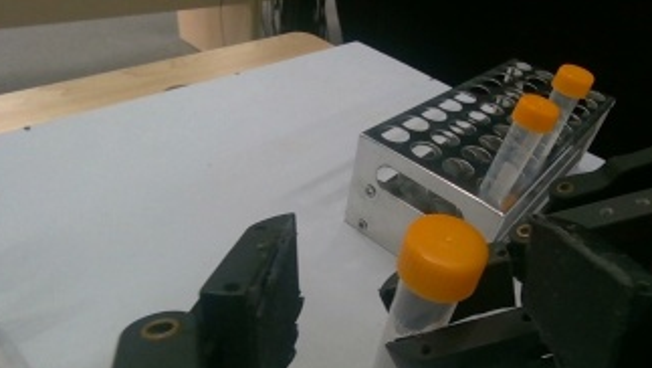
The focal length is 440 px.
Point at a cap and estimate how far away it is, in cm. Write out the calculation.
Pixel: (535, 112)
Endpoints: (516, 103), (554, 122)
Apparent size = √((554 − 516)² + (122 − 103)²) = 42 px
Actual size ≈ 2.1 cm
Distance = focal length × actual size / apparent size = 440 × 2.1 / 42 = 22.0 cm
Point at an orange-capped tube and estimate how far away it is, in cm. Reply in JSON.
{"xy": [443, 255], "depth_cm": 10.3}
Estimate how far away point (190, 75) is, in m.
0.48
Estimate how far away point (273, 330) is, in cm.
8.3
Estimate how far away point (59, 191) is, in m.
0.30
